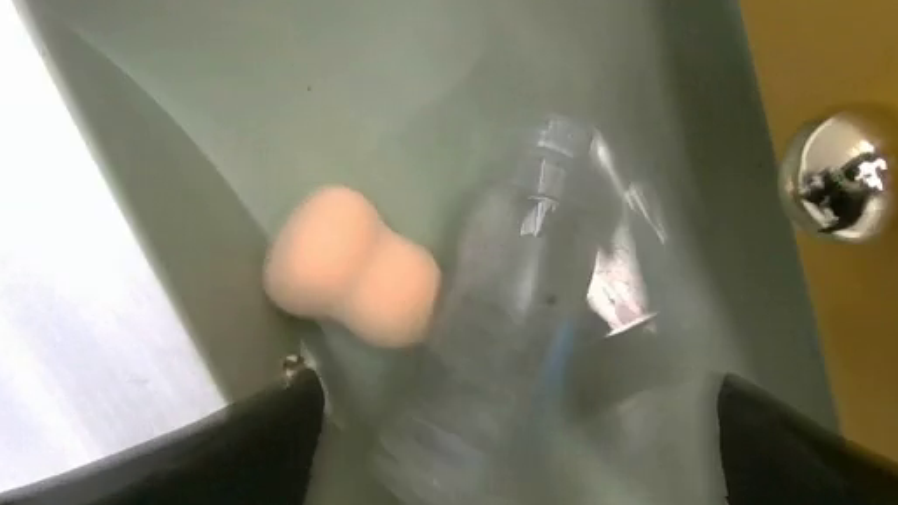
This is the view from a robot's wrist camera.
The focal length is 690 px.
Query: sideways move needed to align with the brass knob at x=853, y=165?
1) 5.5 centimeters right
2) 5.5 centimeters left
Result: 1) 5.5 centimeters right
